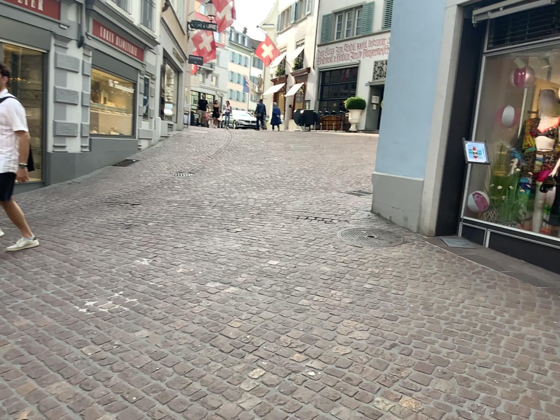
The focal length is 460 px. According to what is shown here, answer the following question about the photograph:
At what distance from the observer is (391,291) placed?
146 inches

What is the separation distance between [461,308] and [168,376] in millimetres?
2158

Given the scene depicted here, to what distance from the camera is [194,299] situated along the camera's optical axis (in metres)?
3.49

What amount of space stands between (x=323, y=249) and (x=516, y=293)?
180cm

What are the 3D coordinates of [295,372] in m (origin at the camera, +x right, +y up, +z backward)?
(0.11, -0.87, -2.49)

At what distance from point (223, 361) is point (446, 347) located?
1331 mm

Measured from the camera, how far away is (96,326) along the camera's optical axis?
3.06 m

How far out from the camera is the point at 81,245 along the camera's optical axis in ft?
16.1

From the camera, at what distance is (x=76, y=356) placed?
2670mm

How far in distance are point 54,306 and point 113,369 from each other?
1148 mm

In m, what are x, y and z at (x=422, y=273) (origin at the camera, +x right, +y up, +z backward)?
(1.32, -0.57, -4.18)

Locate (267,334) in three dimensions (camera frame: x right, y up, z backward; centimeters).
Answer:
(-5, -78, -292)

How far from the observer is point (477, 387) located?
2375 mm

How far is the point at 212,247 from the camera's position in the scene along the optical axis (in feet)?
15.8

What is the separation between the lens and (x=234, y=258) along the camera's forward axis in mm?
4473

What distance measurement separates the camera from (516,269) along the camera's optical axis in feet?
14.7

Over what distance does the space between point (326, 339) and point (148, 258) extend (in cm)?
225

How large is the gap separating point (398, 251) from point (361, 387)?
2.67 meters
